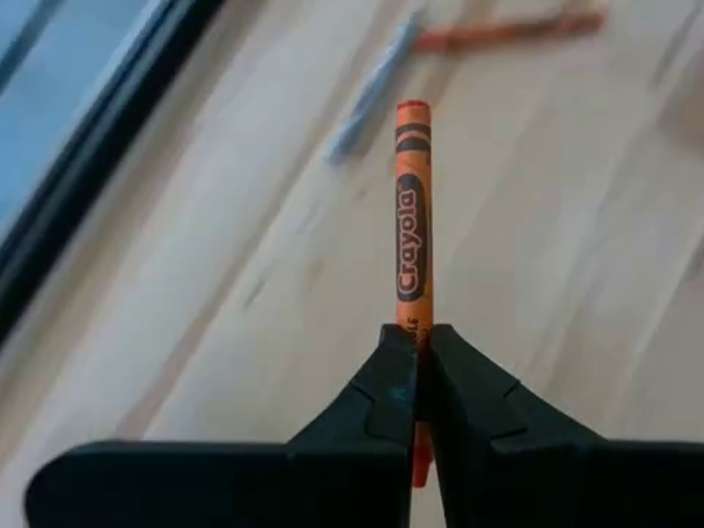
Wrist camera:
Operator: In the actual world, the point at (440, 167) is how far from the point at (217, 324)? In mm, please. Roughly is fine. Number only.
Robot: 133
Operator: Estimate how far from the lens the point at (43, 258) is. In mm, please. Roughly is fine. Number only.
Robot: 257
Operator: What's the camera's distance to the orange paper-wrapped wax crayon seen at (409, 220)? In mm, please. Roughly is fine. Number only.
Robot: 103
Operator: Report the depth value at the point at (440, 167). In mm, please. Roughly is fine. Number only.
Robot: 228
Operator: Estimate the camera's range to the point at (390, 157). In mm, please. Roughly is fine. Number only.
Robot: 235
Operator: Who's farther from the camera here, the point at (217, 324) or the point at (505, 398)?
Robot: point at (217, 324)
Operator: Give an estimate of the distance between the orange paper-wrapped wax crayon seen at (409, 220) and the point at (385, 235). In mm, please. Roughly is fine. Number only.
Robot: 125
Operator: Can you tell if the point at (363, 298) is more than 100 millimetres away from the camera?
Robot: yes
